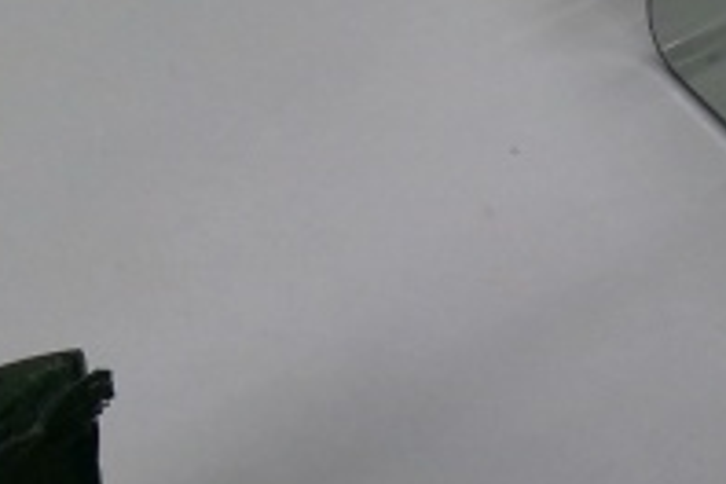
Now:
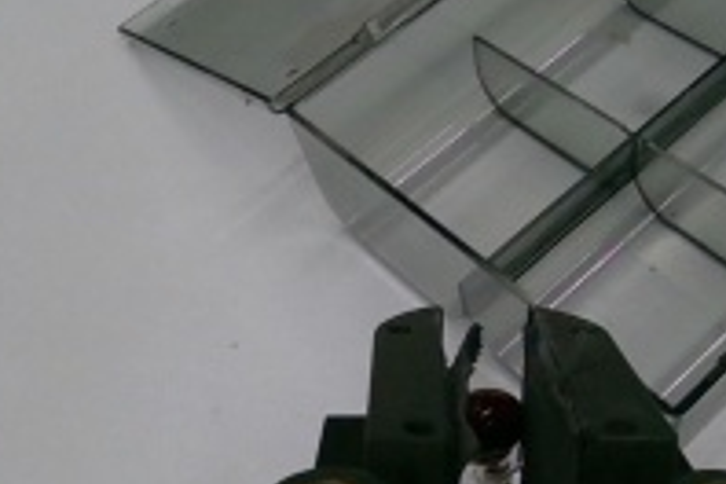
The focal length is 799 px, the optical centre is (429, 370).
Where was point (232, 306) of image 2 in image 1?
[517, 111]
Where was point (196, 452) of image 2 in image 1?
[463, 249]
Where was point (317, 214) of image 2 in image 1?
[621, 36]
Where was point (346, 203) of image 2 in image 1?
[682, 16]
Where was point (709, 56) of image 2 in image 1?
out of view
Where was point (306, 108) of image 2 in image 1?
out of view
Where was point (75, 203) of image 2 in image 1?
out of view
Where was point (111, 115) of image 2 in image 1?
out of view
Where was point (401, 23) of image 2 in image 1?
out of view
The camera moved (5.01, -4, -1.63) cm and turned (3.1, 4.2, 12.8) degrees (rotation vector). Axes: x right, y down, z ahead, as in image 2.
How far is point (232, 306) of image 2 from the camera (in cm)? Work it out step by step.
Same point in image 1: (517, 111)
Lens distortion: small
Corrected for the turn = (517, 111) rotated by (-3.1, -4.2, -12.8) degrees = (404, 152)
Disparity in x = 404 - 232 = 172 px
Pixels from centre = 404 - 429 = -25 px
Depth = (focal length × move right - pixels from centre × move ahead) / disparity = (799 × 5.01 - (-25) × (-1.63)) / 172 = (4002.99 - 40.75) / 172 = 3962.24 / 172 = 23.0 cm
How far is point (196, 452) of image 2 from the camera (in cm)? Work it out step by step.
Same point in image 1: (463, 249)
Lens distortion: small
Corrected for the turn = (463, 249) rotated by (-3.1, -4.2, -12.8) degrees = (382, 295)
Disparity in x = 382 - 196 = 186 px
Pixels from centre = 382 - 429 = -47 px
Depth = (focal length × move right - pixels from centre × move ahead) / disparity = (799 × 5.01 - (-47) × (-1.63)) / 186 = (4002.99 - 76.61) / 186 = 3926.38 / 186 = 21.1 cm
